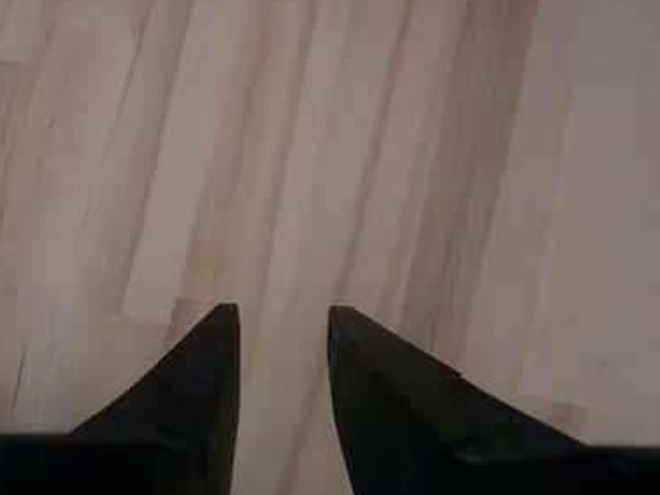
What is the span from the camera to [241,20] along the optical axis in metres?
0.247

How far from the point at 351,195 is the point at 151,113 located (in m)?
0.096

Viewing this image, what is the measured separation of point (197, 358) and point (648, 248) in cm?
20.2

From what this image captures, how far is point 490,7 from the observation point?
0.242 m

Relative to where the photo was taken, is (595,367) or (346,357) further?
(595,367)

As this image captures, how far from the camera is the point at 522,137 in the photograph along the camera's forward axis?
0.235 meters

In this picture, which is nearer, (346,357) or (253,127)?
(346,357)

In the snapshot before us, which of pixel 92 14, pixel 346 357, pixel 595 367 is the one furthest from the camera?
pixel 92 14

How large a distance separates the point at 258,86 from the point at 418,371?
18.9cm

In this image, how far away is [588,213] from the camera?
0.231 meters

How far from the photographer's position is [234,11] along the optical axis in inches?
9.76

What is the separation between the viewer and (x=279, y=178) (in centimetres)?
23.8

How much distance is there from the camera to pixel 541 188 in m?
0.233

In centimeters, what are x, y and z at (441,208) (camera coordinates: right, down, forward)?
(4.3, -1.6, 23.4)

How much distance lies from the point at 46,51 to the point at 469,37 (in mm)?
190

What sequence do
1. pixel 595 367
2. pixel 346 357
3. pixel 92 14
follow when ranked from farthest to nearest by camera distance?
pixel 92 14
pixel 595 367
pixel 346 357

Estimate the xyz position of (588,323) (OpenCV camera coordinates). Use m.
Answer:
(0.094, 0.028, 0.226)

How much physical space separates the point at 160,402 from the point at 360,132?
0.619 ft

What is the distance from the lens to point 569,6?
241 millimetres

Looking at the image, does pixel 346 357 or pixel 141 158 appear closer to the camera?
pixel 346 357

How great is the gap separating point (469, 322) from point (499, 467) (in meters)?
0.177

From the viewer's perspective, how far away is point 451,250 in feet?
0.759

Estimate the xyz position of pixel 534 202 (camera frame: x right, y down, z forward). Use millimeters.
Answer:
(78, -17, 232)
